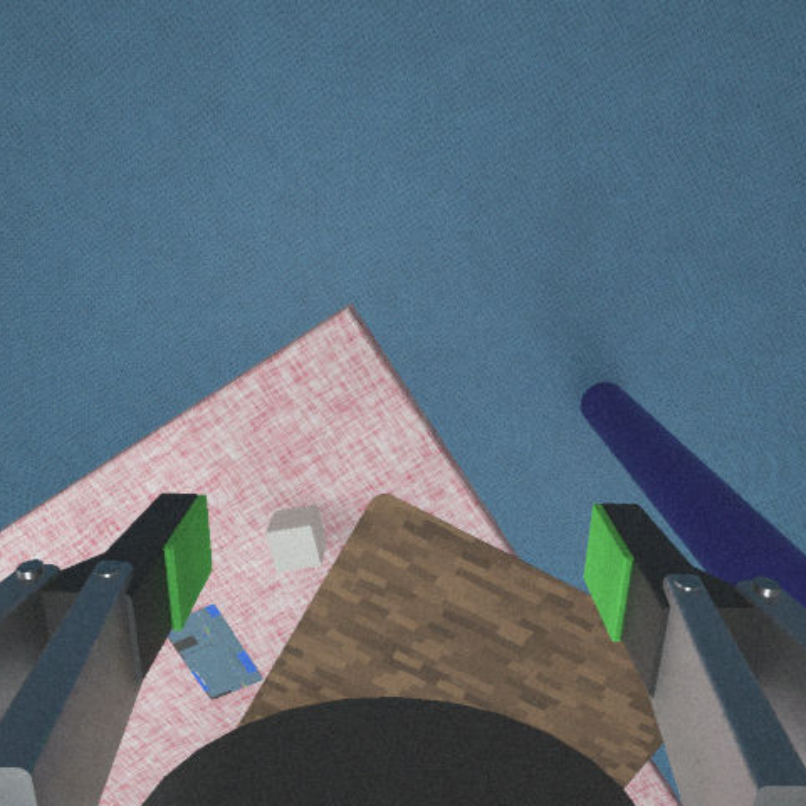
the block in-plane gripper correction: 8.1 centimetres to the left, 16.7 centimetres down
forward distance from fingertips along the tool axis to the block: 28.2 centimetres
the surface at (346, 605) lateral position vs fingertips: 4.8 centimetres to the left
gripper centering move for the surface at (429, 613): 2.1 centimetres to the right, 25.7 centimetres down
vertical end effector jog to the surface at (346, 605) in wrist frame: 25.0 centimetres down
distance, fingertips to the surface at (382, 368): 32.2 centimetres
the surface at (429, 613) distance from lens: 54.1 centimetres
